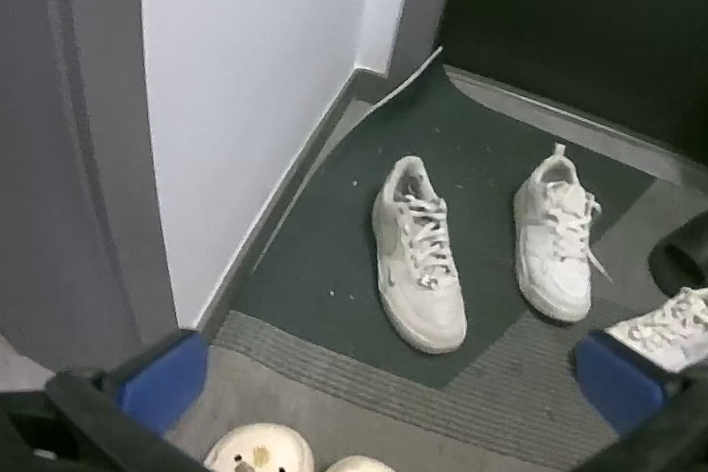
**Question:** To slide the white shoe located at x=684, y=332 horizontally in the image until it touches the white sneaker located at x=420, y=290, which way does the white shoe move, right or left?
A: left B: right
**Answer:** A

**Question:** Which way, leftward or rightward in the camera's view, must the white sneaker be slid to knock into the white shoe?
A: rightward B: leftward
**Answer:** A

